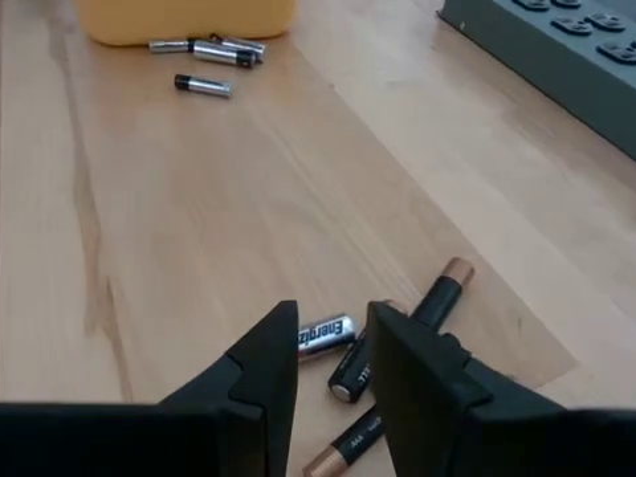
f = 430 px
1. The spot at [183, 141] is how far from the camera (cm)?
27.2 centimetres
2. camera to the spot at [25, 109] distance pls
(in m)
0.275 metres
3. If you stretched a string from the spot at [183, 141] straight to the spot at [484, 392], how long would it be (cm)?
25.1 centimetres
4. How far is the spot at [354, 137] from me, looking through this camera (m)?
0.299 metres
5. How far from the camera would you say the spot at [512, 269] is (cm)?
23.4 centimetres
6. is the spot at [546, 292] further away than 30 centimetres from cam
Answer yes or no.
no
